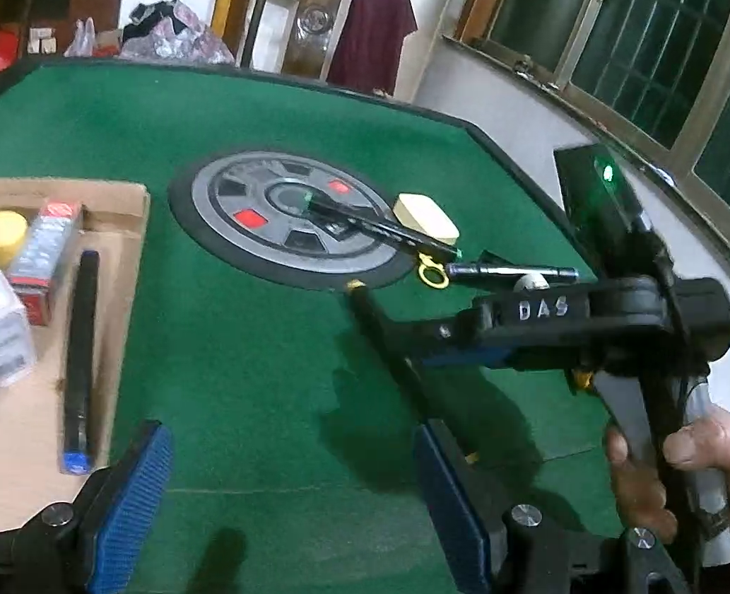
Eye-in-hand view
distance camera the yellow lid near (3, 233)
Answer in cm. Depth: 18.7 cm.
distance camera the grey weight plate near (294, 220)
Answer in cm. Depth: 35.1 cm.
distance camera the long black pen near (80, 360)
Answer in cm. Depth: 17.6 cm.
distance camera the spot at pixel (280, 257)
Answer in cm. Depth: 31.2 cm.
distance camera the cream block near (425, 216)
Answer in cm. Depth: 39.9 cm.
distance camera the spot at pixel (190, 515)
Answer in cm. Depth: 16.2 cm.
